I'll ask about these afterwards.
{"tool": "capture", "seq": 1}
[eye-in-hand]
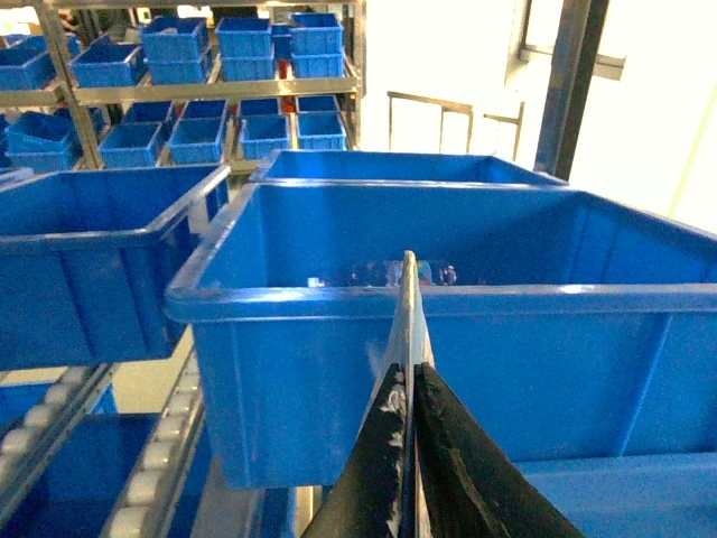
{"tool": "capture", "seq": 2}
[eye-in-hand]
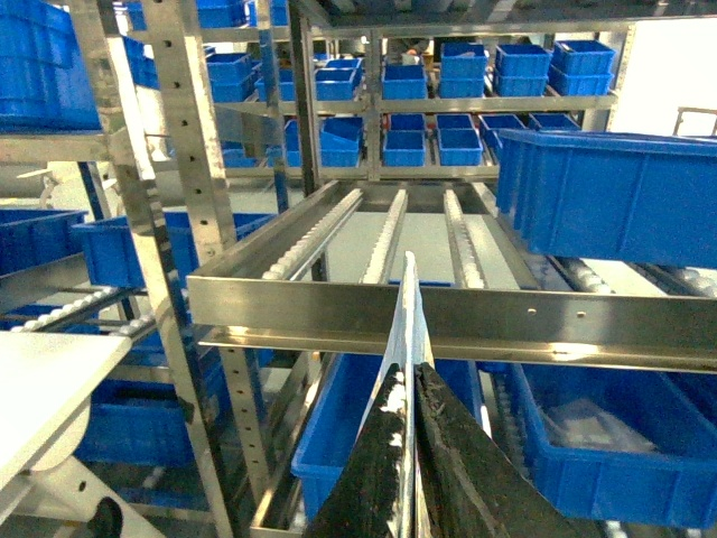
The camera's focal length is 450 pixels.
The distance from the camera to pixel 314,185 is 1218mm.
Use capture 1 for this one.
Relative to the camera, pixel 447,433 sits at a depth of 75mm.
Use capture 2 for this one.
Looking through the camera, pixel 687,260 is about 664mm away.
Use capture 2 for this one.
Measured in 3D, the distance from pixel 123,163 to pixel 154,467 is 825mm.
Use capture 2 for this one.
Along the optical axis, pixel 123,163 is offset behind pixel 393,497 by 566mm.
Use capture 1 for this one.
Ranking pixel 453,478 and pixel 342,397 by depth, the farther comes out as pixel 342,397.
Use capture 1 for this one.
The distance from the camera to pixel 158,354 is 561mm.
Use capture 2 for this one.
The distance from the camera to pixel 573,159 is 621mm.
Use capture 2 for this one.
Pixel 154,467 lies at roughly 1117mm from the camera.
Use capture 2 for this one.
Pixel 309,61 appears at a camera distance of 1091mm.
